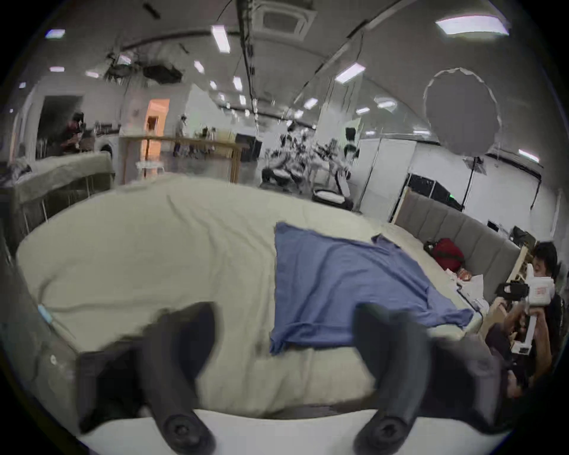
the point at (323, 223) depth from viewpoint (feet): 2.6
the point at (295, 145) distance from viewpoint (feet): 12.1
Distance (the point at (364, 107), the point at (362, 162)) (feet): 16.2
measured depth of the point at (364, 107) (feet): 19.4
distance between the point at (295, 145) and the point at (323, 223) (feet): 11.4
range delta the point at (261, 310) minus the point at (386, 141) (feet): -8.3
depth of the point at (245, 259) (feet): 1.3
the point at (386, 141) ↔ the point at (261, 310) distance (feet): 12.7
